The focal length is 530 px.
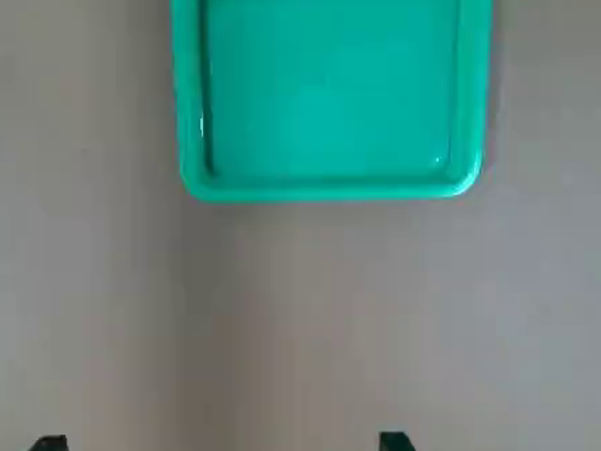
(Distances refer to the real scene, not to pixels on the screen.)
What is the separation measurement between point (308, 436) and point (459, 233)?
1.046ft

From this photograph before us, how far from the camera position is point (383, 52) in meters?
0.599

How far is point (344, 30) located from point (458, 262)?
298mm

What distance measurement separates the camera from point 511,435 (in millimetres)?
689

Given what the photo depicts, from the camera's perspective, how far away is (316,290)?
25.20 inches

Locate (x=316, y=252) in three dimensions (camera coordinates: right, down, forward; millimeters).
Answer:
(19, 33, 632)

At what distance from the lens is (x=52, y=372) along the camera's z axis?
0.638m

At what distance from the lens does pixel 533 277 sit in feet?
2.145

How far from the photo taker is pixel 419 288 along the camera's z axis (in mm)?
647

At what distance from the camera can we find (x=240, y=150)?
1.991 ft

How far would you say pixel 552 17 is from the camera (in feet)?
1.980

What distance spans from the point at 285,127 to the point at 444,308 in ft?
0.955

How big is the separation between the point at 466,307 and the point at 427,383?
109 millimetres

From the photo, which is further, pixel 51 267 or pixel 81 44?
pixel 51 267

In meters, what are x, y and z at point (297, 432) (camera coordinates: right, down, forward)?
(-0.004, 0.268, 0.671)

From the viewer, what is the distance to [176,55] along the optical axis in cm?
56.3

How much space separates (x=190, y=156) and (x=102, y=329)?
245mm

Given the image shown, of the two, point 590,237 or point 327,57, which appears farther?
point 590,237

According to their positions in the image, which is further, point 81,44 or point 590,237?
point 590,237

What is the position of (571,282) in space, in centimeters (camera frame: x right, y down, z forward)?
(32.5, 7.0, 65.8)

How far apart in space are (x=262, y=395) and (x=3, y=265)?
0.359 meters
